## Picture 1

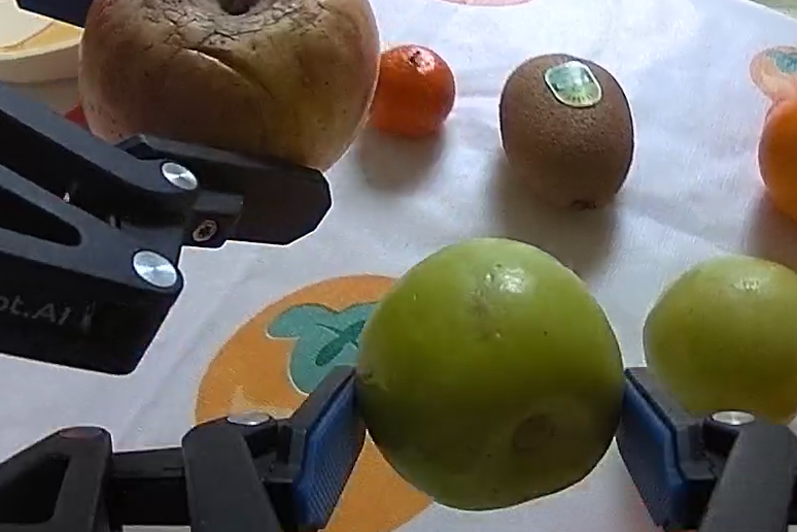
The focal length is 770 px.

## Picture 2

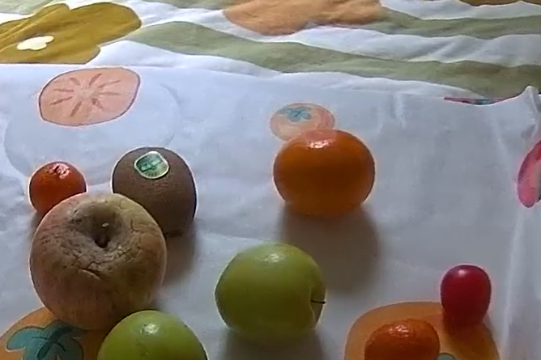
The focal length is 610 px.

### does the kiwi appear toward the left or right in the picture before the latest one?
right

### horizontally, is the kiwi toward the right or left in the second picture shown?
left

